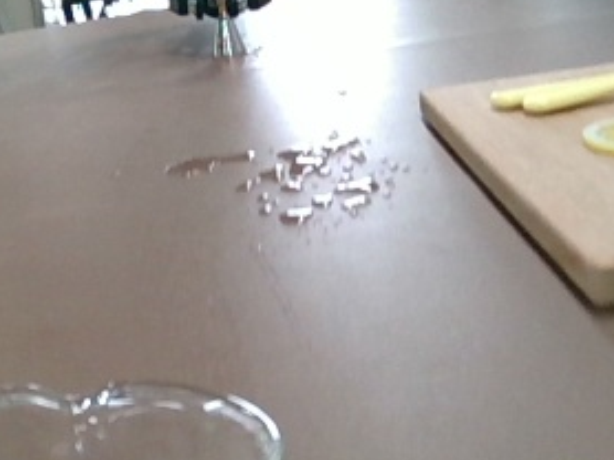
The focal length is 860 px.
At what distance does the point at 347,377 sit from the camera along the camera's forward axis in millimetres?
321

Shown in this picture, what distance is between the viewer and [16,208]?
1.837ft

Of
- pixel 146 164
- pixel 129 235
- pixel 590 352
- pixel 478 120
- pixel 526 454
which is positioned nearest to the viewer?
pixel 526 454

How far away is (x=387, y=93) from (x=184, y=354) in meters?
0.43

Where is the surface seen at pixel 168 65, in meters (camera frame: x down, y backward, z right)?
(-0.198, -1.014, -0.166)

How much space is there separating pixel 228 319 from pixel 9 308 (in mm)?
119

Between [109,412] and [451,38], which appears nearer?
[109,412]

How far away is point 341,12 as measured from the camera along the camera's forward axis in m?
1.23

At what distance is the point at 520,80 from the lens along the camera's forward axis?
0.64 m

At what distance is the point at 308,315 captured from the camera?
0.37m

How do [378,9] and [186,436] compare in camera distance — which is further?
[378,9]

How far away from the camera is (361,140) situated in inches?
24.05

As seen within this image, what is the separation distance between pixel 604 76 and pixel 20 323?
0.40 meters

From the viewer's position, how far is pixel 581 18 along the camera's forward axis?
0.93 meters

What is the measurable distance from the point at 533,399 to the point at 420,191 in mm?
216

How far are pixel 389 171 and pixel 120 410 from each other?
0.36 metres

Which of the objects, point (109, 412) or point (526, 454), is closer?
point (109, 412)

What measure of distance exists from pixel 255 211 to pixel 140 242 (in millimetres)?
70

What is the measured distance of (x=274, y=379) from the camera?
0.33 m

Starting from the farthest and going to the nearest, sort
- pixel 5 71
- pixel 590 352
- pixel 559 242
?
pixel 5 71 → pixel 559 242 → pixel 590 352

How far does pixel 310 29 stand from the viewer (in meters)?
1.11

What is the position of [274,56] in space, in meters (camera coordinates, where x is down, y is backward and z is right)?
(-0.197, -0.976, -0.038)

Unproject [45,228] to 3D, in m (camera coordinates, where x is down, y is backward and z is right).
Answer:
(-0.001, -0.518, -0.164)
